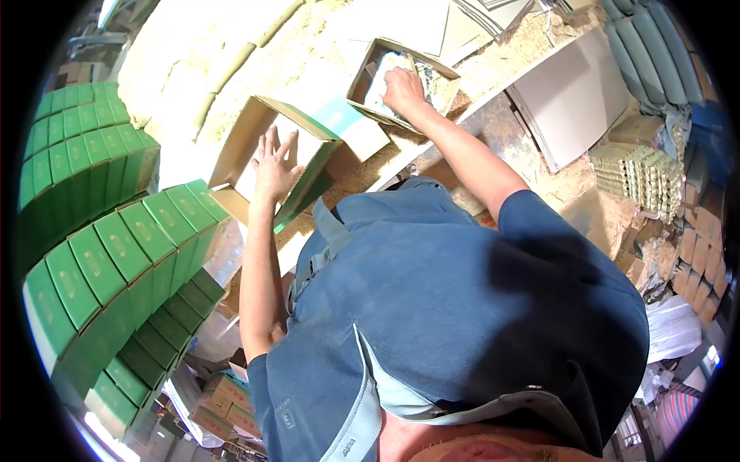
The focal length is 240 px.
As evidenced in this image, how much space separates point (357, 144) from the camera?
57.1 cm

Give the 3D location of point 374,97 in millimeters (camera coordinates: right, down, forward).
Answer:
(-13, -314, 509)

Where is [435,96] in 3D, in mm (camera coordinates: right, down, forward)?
(136, -326, 510)

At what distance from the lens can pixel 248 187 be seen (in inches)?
18.98

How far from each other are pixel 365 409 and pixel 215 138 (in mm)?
765

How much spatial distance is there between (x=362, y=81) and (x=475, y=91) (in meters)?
0.312

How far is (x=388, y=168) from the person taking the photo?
685mm

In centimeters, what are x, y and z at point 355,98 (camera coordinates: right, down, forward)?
(-5.9, -31.3, 50.8)

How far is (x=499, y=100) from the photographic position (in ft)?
3.609

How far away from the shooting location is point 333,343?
181 mm

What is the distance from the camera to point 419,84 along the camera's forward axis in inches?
16.88

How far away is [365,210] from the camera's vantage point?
1.024ft

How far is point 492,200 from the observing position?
0.349m

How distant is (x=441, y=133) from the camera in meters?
0.391

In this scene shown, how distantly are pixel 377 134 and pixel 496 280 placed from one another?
1.612 feet
